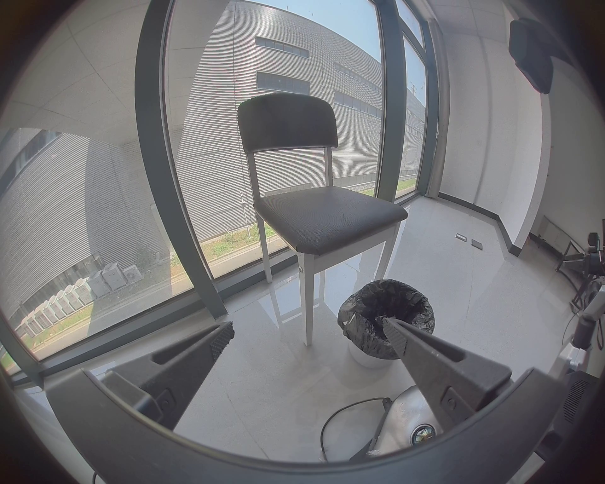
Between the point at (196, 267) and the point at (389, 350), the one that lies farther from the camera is the point at (196, 267).
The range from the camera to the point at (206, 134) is 18.2 in.
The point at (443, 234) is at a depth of 46.3 in.
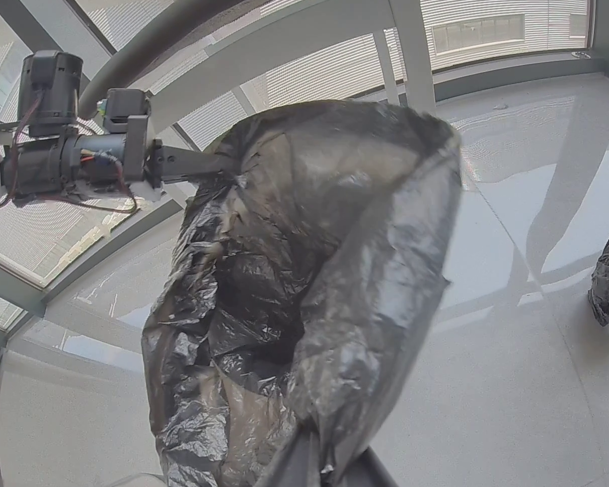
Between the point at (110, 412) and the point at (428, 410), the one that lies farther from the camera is the point at (110, 412).
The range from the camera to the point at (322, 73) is 26.8 in.
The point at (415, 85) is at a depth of 8.8 in.
